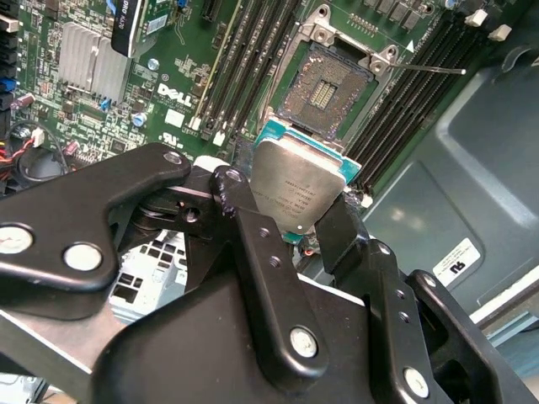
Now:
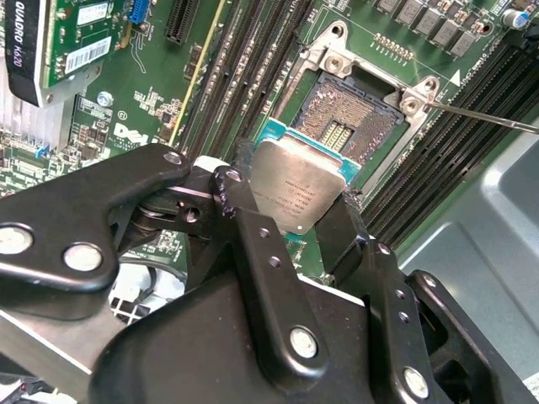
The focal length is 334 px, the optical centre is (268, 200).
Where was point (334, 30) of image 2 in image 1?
[321, 11]
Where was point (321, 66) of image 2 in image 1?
[311, 37]
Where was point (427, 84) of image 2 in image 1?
[389, 51]
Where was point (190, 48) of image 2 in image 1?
[217, 25]
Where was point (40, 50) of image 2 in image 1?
[136, 18]
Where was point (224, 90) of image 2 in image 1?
[241, 57]
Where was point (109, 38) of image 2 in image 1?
[166, 15]
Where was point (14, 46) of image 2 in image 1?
[121, 16]
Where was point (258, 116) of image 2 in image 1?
[265, 77]
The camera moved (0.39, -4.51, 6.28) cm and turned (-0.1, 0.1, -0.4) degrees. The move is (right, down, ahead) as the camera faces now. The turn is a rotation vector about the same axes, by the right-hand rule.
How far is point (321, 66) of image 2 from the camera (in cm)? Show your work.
Match in image 1: (311, 37)
Lens distortion: small
Without the rotation = (311, 37) rotated by (0.1, -0.1, 0.4) degrees = (312, 37)
Disparity in y = 37 − 66 = -29 px
Pixels from centre = 37 − 200 = -163 px
Depth = (focal length × move down − pixels from centre × move ahead) / disparity = (334 × (-4.51) − (-163) × 6.28) / (-29) = (-1506.34 − (-1023.64)) / (-29) = -482.7 / (-29) = 16.6 cm
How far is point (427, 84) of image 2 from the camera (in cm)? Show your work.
Match in image 1: (389, 51)
Lens distortion: small
Without the rotation = (389, 51) rotated by (0.1, -0.1, 0.4) degrees = (389, 51)
Disparity in x = 389 − 427 = -38 px
Pixels from centre = 389 − 268 = 121 px
Depth = (focal length × move right − pixels from centre × move ahead) / disparity = (334 × 0.39 − 121 × 6.28) / (-38) = (130.26 − 759.88) / (-38) = -629.62 / (-38) = 16.6 cm
